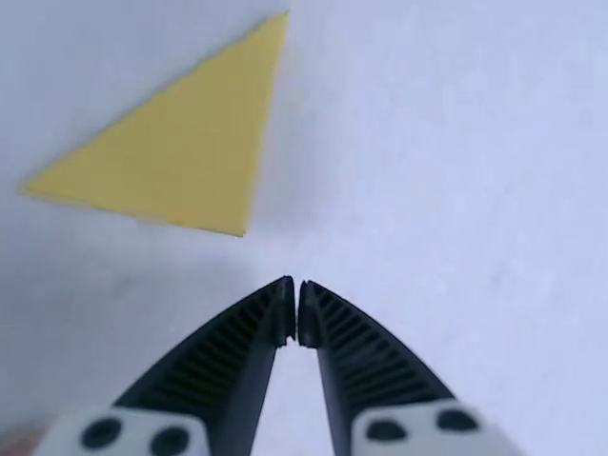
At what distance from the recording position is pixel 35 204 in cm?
14.7

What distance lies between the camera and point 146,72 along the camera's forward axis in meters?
0.142

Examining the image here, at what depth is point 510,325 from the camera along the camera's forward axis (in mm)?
175

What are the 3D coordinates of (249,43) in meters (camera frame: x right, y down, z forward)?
(-0.018, -0.061, 0.143)

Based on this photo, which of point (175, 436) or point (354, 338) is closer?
point (175, 436)

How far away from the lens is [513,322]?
175 millimetres

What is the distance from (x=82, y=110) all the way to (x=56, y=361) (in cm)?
9.0

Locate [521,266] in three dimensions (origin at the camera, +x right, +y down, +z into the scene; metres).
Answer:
(0.088, 0.015, 0.171)

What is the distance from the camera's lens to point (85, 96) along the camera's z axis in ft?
0.465

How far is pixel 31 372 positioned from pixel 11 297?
3.0 cm

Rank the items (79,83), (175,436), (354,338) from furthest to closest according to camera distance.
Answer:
1. (79,83)
2. (354,338)
3. (175,436)

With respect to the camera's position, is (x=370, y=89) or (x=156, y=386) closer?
(x=156, y=386)

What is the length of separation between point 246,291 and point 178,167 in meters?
0.051

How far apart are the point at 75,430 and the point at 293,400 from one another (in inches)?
4.32

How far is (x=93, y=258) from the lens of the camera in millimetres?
154

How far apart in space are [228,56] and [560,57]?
11.9 cm

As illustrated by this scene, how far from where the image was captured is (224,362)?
92 millimetres

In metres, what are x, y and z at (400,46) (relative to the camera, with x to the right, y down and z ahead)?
(0.033, -0.063, 0.147)

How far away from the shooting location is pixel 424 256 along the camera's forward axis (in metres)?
0.164

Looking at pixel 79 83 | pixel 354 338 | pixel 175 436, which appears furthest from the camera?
pixel 79 83

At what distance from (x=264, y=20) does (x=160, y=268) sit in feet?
0.303

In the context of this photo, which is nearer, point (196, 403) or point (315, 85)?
point (196, 403)

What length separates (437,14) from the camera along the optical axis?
147mm
